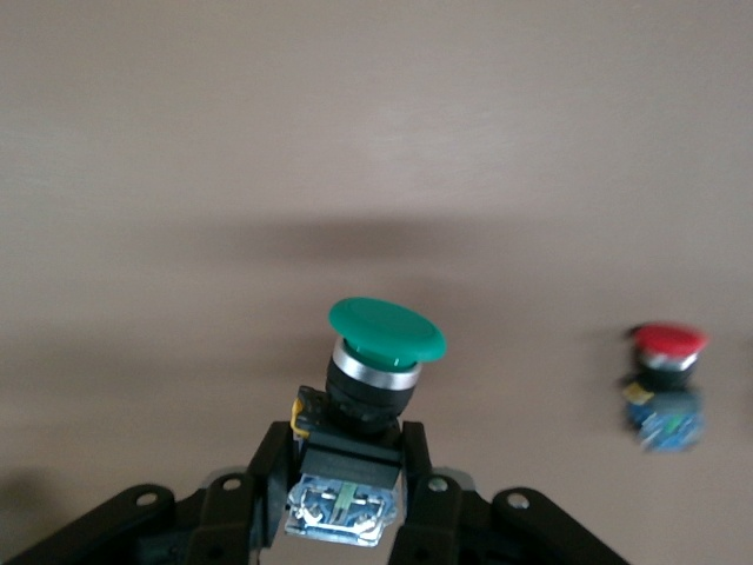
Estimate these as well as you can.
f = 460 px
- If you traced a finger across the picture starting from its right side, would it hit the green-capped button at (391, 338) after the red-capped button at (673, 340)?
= yes
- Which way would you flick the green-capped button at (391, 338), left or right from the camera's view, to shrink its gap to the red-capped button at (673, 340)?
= right
